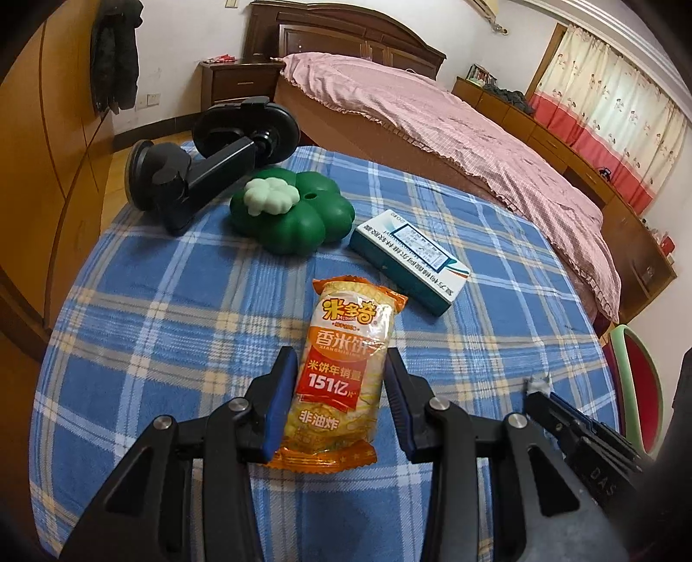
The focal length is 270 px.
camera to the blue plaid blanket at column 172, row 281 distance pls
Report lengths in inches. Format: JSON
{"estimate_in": 5.8}

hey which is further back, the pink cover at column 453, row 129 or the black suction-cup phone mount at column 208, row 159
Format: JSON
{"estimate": "pink cover"}

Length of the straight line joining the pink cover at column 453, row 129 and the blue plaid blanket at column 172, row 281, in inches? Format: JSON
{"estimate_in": 44.4}

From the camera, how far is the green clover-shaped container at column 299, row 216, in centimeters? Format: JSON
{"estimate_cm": 17.3}

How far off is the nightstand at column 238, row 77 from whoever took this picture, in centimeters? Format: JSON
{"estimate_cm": 105.3}

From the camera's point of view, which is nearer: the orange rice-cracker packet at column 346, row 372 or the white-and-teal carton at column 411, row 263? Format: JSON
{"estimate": "orange rice-cracker packet"}

